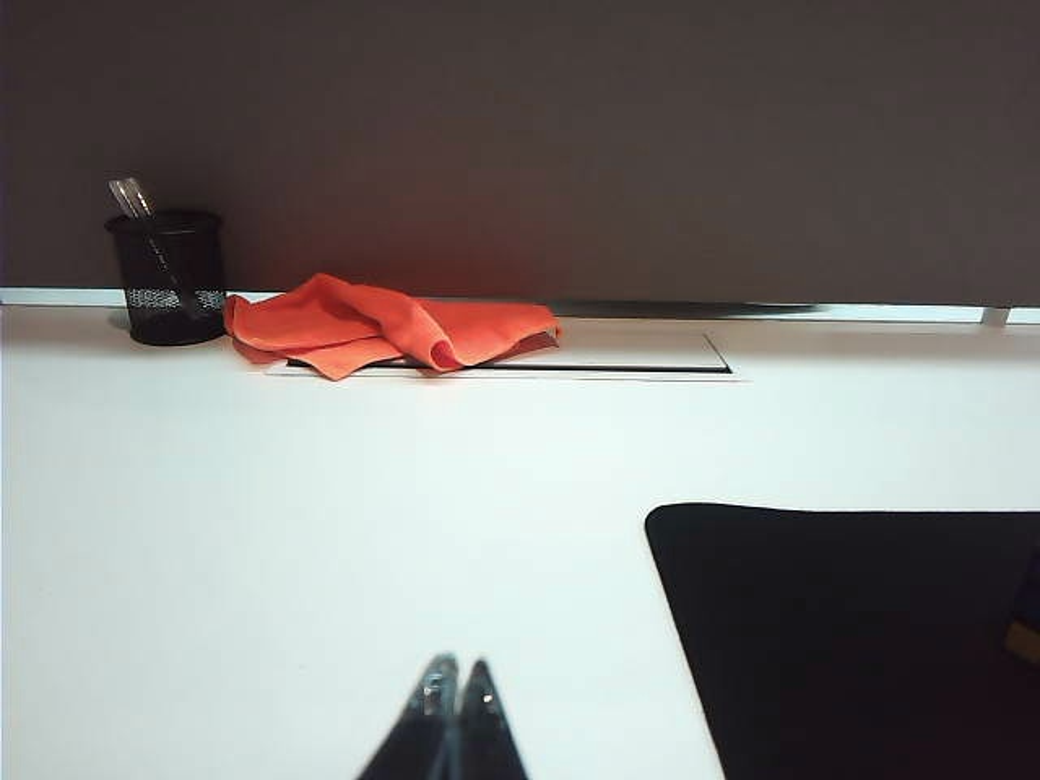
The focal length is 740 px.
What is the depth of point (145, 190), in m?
0.662
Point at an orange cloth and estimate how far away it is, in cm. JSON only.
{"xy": [337, 325], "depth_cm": 65.5}
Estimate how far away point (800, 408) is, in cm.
57.1
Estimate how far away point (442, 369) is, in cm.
59.4
